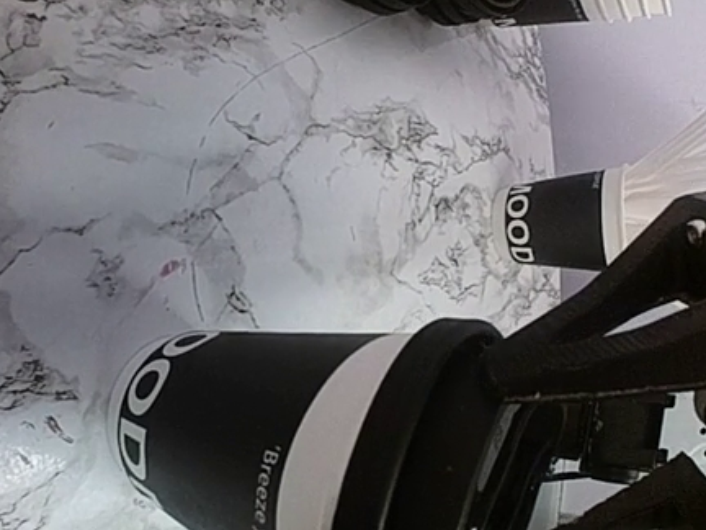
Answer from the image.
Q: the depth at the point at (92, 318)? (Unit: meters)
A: 0.166m.
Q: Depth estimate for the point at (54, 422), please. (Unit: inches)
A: 6.0in.
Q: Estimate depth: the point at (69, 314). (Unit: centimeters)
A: 15.9cm.
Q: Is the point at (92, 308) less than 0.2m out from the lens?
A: Yes.
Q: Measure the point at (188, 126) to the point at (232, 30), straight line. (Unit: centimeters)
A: 5.1cm.
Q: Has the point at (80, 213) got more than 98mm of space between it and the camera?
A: Yes.
